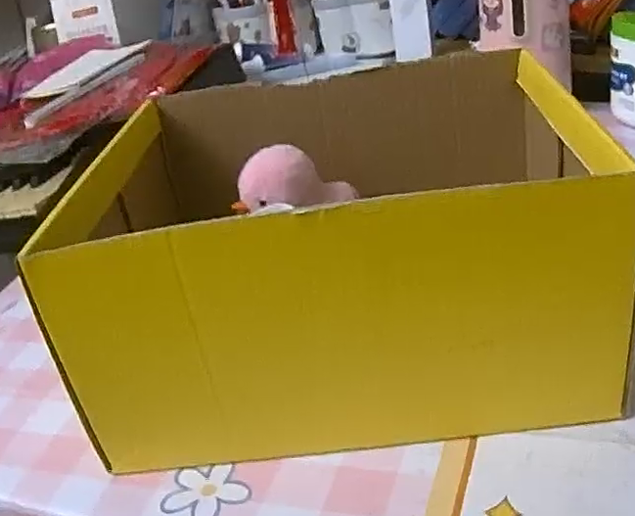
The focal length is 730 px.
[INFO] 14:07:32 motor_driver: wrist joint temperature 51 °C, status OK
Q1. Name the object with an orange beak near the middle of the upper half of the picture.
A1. A pink toy duck

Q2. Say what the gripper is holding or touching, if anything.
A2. Nothing that can be seen

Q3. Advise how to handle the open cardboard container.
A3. Grip a side wall gently, without crushing it

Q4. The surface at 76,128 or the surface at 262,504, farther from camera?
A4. surface at 76,128

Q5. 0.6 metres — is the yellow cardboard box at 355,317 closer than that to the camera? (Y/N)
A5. Y

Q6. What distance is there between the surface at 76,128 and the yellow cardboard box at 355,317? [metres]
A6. 0.501

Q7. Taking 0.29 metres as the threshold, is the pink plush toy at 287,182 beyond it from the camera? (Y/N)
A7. Y

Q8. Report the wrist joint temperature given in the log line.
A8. 51 °C

